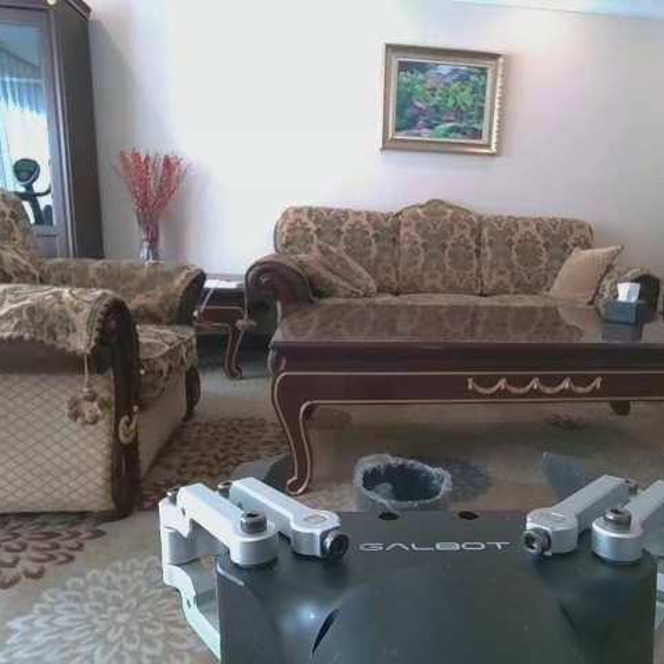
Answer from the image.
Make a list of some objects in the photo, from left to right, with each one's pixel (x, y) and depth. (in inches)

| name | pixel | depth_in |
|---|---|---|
| wooden side table | [220, 309] | 113.7 |
| beige throw pillow | [324, 282] | 115.8 |
| beige throw pillow | [336, 260] | 117.4 |
| black trash bin | [383, 482] | 54.5 |
| patterned sofa | [432, 252] | 137.4 |
| framed painting | [446, 100] | 142.1 |
| beige throw pillow | [580, 277] | 129.3 |
| tissue box | [620, 311] | 84.5 |

